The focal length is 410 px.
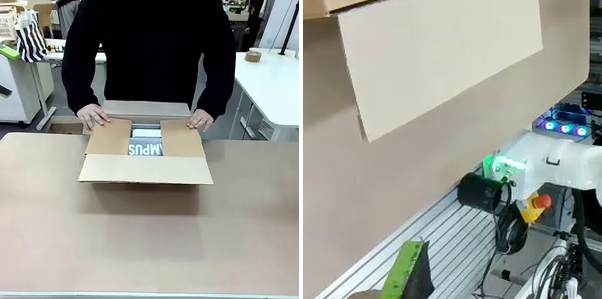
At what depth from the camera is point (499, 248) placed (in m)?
1.13

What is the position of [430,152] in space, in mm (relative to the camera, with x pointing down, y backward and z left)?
(4, -628, 34)

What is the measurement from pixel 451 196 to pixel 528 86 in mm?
308

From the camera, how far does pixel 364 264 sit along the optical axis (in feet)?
2.43

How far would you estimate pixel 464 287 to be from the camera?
1.04 metres

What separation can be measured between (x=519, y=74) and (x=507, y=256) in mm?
628

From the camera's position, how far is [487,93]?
2.334 feet

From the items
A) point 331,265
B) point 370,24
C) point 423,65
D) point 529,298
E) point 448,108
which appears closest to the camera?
point 370,24

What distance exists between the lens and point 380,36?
0.37 meters

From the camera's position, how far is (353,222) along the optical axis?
0.53 meters

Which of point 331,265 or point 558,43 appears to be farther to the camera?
point 558,43

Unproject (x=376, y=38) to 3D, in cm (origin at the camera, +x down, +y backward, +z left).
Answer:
(-10.1, -36.7, 7.2)

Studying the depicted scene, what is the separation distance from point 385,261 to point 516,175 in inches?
15.65

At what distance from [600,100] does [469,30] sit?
158.5 centimetres

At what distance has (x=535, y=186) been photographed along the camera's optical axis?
102.8cm

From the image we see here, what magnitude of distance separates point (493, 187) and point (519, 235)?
1.074ft

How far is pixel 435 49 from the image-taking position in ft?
1.42

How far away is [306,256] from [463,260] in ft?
1.94

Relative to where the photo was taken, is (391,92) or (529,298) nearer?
(391,92)

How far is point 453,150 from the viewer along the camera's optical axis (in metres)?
0.67

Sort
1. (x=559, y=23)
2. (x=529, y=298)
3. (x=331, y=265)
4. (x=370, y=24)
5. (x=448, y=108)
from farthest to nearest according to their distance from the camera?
1. (x=529, y=298)
2. (x=559, y=23)
3. (x=448, y=108)
4. (x=331, y=265)
5. (x=370, y=24)

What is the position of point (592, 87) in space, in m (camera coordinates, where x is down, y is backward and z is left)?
(-0.304, -1.896, -0.673)

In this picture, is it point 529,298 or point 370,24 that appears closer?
point 370,24
